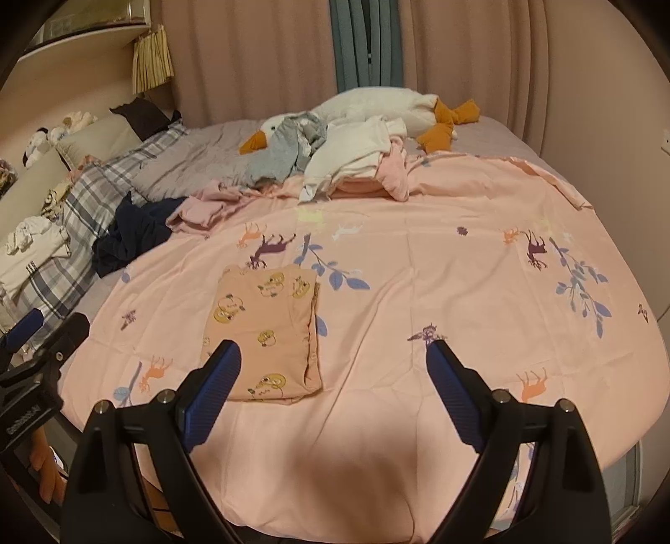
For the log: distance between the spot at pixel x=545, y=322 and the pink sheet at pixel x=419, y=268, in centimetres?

25.8cm

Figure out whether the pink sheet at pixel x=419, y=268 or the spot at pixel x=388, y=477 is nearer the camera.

The spot at pixel x=388, y=477

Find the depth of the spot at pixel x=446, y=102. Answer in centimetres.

106.2cm

